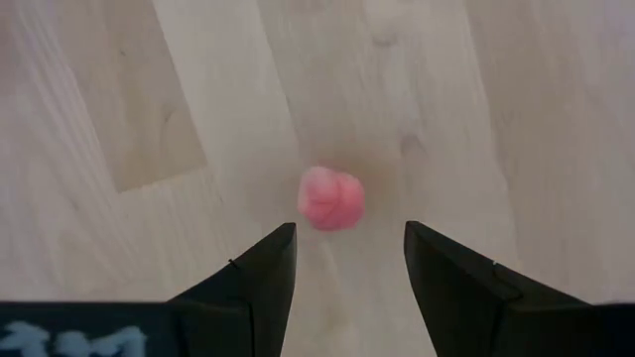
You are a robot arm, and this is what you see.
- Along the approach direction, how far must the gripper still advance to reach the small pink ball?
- Approx. 1.3 inches.
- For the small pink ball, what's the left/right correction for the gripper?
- 0.2 inches left, more or less.
